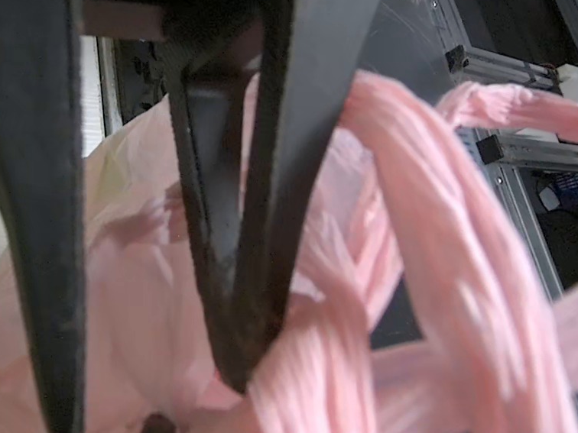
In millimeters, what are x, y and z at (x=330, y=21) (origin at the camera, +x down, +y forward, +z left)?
(-26, 73, -5)

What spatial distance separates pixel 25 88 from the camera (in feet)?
0.180

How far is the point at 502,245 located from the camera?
7.4 centimetres

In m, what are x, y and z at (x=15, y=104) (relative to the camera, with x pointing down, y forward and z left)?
(-0.012, 0.055, 0.032)

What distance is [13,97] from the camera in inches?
2.14

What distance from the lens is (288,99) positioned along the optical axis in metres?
0.074

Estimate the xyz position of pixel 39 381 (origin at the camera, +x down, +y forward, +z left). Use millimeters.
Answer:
(21, 69, 35)

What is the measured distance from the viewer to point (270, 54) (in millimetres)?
73

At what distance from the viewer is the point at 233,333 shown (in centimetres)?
9.2

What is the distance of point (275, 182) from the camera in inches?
3.05

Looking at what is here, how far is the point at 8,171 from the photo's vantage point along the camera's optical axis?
0.057 m

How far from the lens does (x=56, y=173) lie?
60mm
